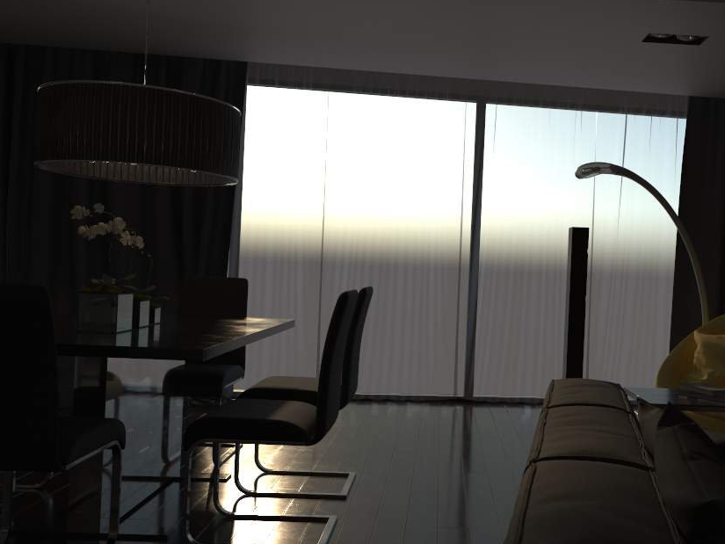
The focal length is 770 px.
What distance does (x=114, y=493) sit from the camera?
9.63 ft

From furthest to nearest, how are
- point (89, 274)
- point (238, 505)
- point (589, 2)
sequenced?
point (89, 274) > point (589, 2) > point (238, 505)

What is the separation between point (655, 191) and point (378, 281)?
7.61 feet

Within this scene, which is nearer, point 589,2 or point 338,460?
point 589,2

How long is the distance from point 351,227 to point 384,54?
1.50 metres

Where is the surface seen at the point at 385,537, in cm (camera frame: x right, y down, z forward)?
(9, 104, 306)

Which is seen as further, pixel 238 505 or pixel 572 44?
pixel 572 44

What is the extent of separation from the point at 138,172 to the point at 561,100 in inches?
151

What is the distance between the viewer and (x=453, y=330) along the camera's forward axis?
6198 mm

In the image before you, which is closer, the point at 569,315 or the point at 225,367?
the point at 569,315

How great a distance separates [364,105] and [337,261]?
4.14ft

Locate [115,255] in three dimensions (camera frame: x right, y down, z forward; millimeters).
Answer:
(-1784, -123, 5989)

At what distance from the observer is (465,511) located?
3.39 metres

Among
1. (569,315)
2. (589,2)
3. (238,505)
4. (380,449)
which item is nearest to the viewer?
(569,315)

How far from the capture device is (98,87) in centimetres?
311

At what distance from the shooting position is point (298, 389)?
3599 mm

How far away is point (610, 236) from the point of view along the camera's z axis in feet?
20.2

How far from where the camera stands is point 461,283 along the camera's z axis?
6.19 m

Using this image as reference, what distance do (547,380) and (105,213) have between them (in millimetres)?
3624

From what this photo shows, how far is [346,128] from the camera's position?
20.4 ft

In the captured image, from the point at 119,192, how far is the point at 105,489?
3.31 metres

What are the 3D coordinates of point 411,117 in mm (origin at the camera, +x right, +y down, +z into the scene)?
(393, -1230, 6155)

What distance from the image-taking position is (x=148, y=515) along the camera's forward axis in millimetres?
3337
